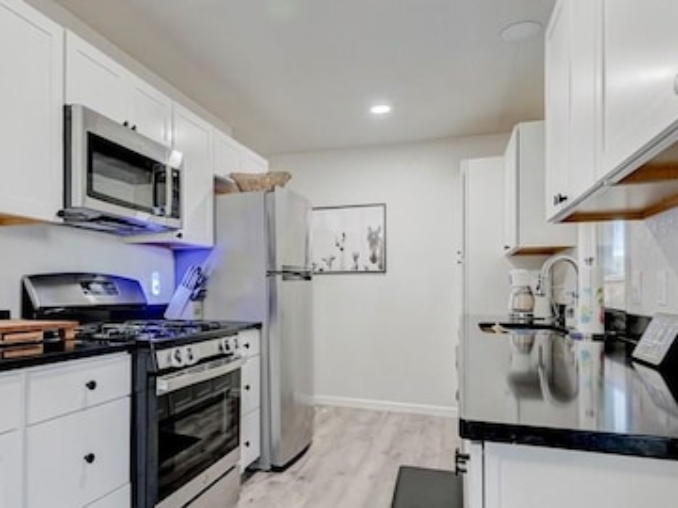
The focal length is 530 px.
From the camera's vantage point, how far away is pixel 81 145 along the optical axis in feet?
6.81

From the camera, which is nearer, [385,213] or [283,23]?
[283,23]

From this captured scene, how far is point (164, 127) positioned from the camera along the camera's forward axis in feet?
9.14

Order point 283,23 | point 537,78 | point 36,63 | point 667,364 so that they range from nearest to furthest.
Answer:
1. point 667,364
2. point 36,63
3. point 283,23
4. point 537,78

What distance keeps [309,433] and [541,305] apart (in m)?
1.79

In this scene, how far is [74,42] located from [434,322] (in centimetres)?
364

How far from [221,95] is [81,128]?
1.79 m

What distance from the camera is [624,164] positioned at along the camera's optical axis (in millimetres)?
1342

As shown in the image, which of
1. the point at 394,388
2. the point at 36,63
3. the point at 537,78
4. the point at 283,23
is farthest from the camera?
the point at 394,388

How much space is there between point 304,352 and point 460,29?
210 cm

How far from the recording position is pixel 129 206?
2.35 m

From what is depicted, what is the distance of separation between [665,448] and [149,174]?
7.50 feet

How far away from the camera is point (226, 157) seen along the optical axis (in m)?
3.53

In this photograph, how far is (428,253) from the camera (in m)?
4.95

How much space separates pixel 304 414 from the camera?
3563 millimetres

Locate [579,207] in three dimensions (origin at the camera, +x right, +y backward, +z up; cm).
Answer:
(80, -201, 14)

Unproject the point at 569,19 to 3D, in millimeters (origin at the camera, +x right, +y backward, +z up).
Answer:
(692, -1891, 716)

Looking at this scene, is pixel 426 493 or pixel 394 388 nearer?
pixel 426 493

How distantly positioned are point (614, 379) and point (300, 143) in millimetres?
4012

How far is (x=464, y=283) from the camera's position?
4.17 meters

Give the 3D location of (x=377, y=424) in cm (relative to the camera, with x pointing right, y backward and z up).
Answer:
(30, -440, -142)

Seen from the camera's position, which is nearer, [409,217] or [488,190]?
[488,190]

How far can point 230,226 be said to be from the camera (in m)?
3.31
